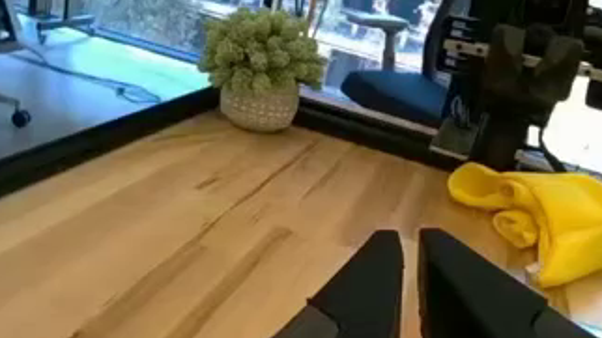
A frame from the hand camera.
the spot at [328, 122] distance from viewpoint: 84.0 cm
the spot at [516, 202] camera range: 60.1 cm
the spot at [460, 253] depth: 9.1 cm
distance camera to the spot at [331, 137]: 83.9 cm
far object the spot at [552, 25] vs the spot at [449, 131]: the spot at [449, 131]
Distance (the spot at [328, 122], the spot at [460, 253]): 75.3 cm
